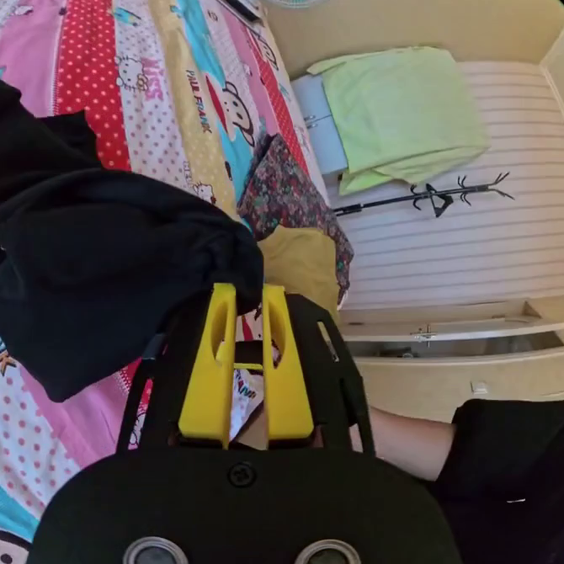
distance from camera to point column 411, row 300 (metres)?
2.18
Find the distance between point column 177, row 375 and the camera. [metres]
0.07
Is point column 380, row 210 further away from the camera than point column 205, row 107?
Yes
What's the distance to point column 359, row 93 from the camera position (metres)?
1.37
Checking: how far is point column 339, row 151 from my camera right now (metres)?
1.56
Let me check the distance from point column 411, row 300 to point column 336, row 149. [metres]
1.56
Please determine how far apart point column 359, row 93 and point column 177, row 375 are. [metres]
2.00
